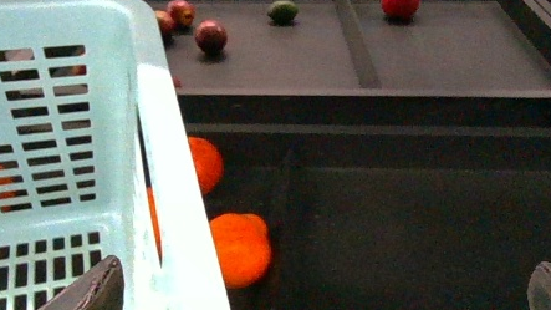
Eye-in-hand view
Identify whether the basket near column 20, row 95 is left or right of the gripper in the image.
Left
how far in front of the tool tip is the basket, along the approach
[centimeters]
24.9 cm
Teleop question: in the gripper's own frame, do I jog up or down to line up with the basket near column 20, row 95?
Down
